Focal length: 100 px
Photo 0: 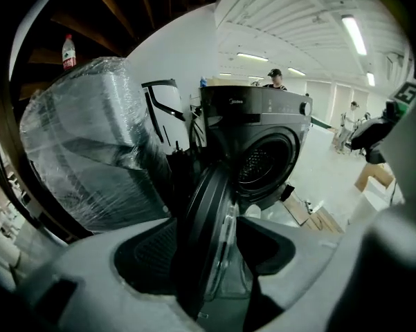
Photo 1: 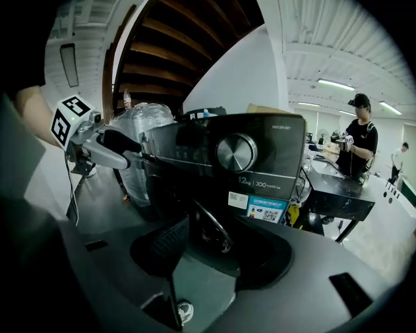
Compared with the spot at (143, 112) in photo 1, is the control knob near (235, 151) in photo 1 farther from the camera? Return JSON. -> {"estimate": false}
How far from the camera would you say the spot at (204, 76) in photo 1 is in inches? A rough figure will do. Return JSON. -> {"estimate_in": 54}
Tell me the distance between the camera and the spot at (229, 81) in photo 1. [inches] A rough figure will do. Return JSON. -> {"estimate_in": 48}
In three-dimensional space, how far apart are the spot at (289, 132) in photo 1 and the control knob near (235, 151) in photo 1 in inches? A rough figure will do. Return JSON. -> {"estimate_in": 3}
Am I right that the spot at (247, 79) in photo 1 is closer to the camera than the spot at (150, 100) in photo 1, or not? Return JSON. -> {"estimate": true}
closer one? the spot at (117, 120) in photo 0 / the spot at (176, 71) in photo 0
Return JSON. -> {"estimate": "spot at (117, 120) in photo 0"}
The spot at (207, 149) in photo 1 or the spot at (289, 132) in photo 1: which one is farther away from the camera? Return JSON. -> {"estimate": "spot at (207, 149) in photo 1"}
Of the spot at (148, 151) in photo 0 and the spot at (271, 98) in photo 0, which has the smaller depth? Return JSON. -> {"estimate": "spot at (271, 98) in photo 0"}
